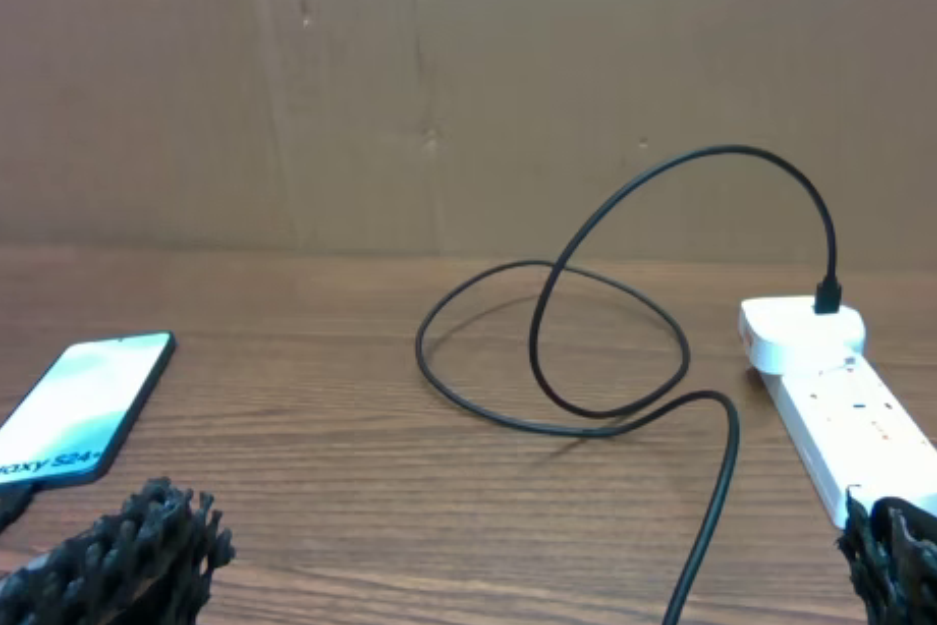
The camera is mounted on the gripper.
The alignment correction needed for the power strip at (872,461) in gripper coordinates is 16 cm to the right and 15 cm down.
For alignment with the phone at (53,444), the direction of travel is left.
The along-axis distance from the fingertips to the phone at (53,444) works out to 24 cm.
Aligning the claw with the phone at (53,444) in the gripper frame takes 29 cm to the left and 17 cm down.
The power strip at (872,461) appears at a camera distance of 33 cm.
